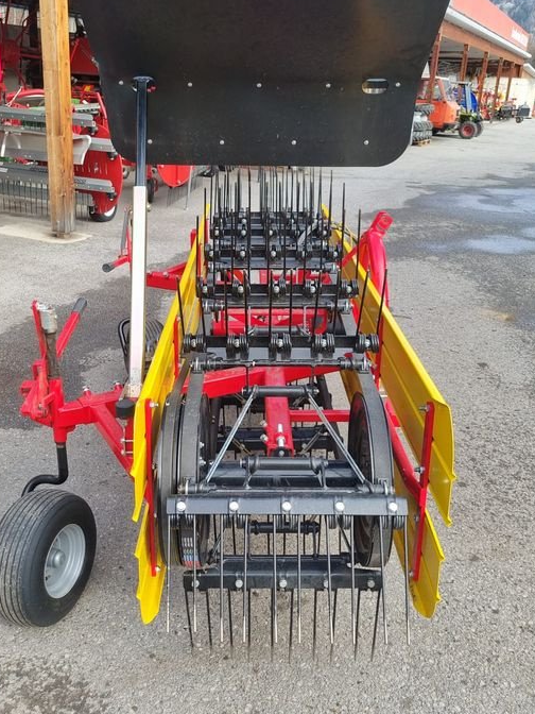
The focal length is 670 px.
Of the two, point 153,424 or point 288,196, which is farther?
point 288,196

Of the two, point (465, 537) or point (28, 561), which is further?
point (465, 537)

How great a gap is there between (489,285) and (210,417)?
4662 millimetres

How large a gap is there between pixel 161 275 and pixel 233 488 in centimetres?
246

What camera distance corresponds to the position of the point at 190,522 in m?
2.09

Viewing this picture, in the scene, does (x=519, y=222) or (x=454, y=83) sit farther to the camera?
(x=454, y=83)

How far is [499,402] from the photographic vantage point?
413 centimetres

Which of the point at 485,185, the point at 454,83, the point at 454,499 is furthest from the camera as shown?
the point at 454,83

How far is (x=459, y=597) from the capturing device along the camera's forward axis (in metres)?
2.56

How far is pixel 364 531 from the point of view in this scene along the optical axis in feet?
7.37

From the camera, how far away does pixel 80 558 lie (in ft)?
8.00

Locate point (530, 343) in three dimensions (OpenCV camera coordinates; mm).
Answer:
(1969, -103, 5134)

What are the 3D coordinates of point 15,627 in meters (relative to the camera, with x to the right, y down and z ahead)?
(-0.86, 0.92, 2.33)

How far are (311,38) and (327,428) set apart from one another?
1307 millimetres

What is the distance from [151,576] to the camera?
201 cm

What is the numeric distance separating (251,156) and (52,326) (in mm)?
1038

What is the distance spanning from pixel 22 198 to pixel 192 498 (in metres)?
8.71

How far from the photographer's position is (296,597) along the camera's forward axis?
8.52 ft

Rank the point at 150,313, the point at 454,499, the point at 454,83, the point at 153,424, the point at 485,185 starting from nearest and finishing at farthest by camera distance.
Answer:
the point at 153,424
the point at 454,499
the point at 150,313
the point at 485,185
the point at 454,83

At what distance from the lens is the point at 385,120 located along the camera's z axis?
8.34ft

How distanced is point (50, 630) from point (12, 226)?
6.52m

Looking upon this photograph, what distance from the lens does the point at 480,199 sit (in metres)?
11.6

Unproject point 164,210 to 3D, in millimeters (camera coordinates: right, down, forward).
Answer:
(-1462, -2061, 9392)
